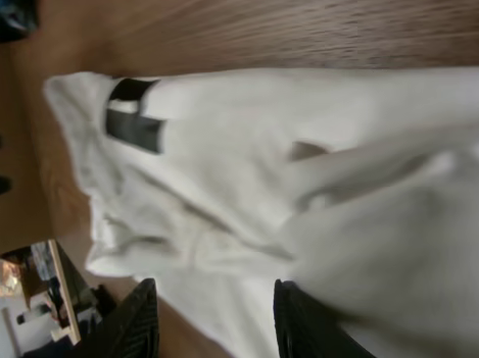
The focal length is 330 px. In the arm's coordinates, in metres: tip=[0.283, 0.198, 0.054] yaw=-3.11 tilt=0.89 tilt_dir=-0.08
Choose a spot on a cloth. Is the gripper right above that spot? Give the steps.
Cloth: pixel (350, 181)
Going straight down, the gripper lands at: (319, 242)
Offset right in the picture ≈ 0.003 m
Offset up in the picture ≈ 0.022 m
Picture right, in the arm's axes = (cos(yaw), sin(yaw)) = (cos(-3.11), sin(-3.11)) = (-1.000, -0.032)
Picture up, in the arm's axes = (-sin(yaw), cos(yaw)) = (0.032, -1.000)
Move = offset right · picture right + offset up · picture up = 0.003 · (-1.000, -0.032) + 0.022 · (0.032, -1.000) = (-0.002, -0.022) m
Target = tip + move = (0.283, 0.198) + (-0.002, -0.022) = (0.281, 0.176) m
Distance to move = √((-0.002)² + (-0.022)²) = 0.022 m
Lined up (within 0.02 m)? 0.022 ≥ 0.02, so no
